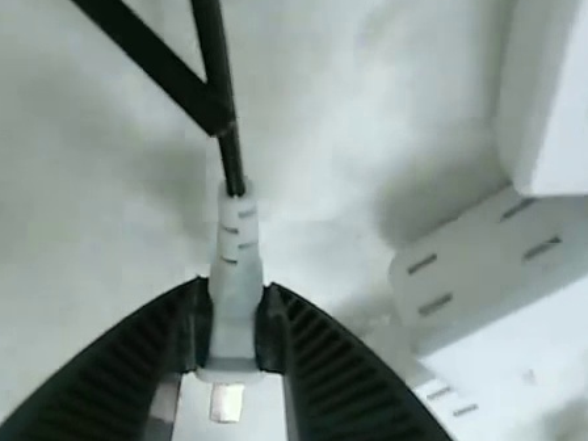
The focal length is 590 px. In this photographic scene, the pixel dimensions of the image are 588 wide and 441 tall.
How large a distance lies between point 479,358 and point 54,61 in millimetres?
104

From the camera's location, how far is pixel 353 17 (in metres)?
0.11

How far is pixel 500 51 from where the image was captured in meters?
0.11

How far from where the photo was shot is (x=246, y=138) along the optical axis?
0.413ft

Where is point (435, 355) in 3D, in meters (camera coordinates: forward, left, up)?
(0.123, -0.028, -0.027)

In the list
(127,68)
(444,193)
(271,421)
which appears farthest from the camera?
(271,421)

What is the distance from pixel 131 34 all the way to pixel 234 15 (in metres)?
0.03

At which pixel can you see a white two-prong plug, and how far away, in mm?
(235, 259), 119 mm

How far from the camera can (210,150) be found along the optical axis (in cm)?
12.8

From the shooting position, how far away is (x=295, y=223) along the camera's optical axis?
0.14 m

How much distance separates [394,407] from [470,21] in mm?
68

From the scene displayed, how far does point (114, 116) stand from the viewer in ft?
0.40

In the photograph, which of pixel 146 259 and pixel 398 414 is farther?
pixel 146 259

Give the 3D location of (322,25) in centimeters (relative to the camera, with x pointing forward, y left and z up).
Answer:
(10.9, -0.5, 3.6)

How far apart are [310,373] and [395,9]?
6.5 cm

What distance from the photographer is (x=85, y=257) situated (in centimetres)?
15.1

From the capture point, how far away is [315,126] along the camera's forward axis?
0.408 feet

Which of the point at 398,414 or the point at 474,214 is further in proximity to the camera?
the point at 474,214
